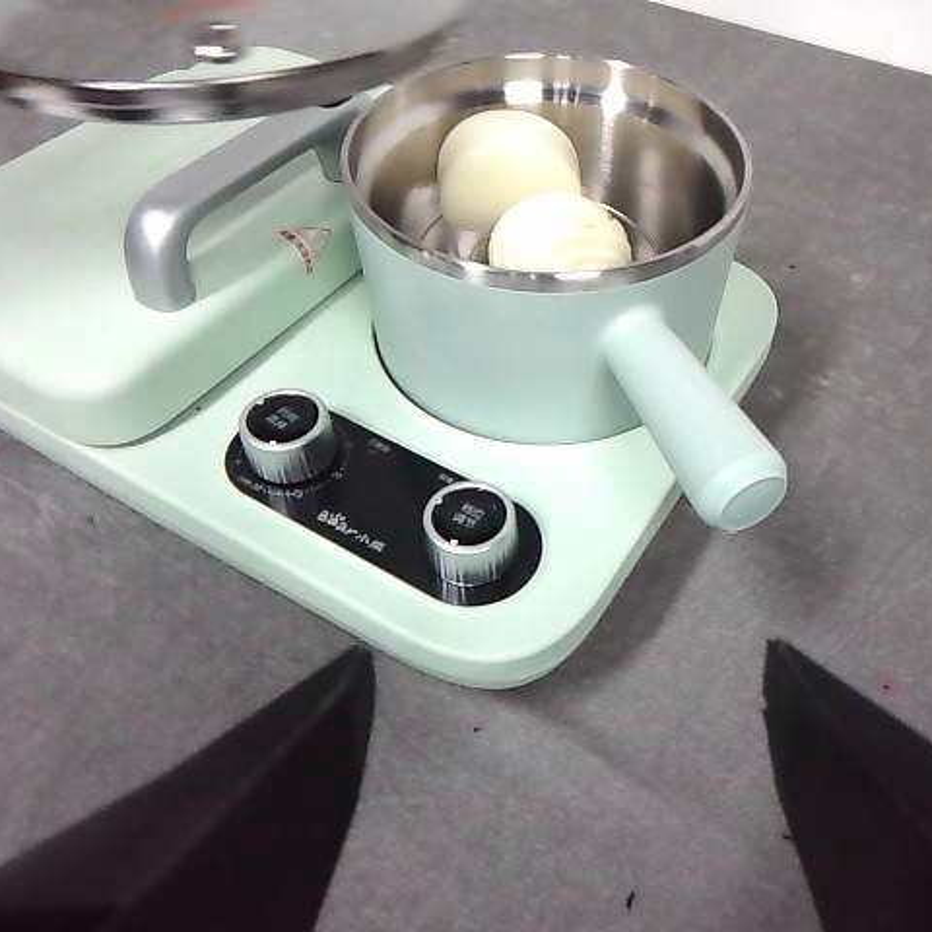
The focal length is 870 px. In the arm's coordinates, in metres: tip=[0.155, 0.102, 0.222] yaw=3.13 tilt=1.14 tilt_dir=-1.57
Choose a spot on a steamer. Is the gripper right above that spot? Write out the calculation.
Steamer: at (532, 352)
Going straight down, the gripper lands: below the image
Error right in the image: about -0.015 m
Error up in the image: about 0.183 m
Image right, in the arm's axes = (cos(yaw), sin(yaw)) = (cos(3.13), sin(3.13)) = (-1.000, 0.012)
Image up, in the arm's axes = (-sin(yaw), cos(yaw)) = (-0.012, -1.000)
Move = error right * image right + error up * image up = -0.015 * (-1.000, 0.012) + 0.183 * (-0.012, -1.000) = (0.013, -0.183) m
New position = tip + move = (0.155, 0.102) + (0.013, -0.183) = (0.168, -0.081) m
Length of the move = sqrt(0.013^2 + (-0.183)^2) = 0.183 m
Lined up (within 0.02 m)? 0.183 >= 0.02, so no
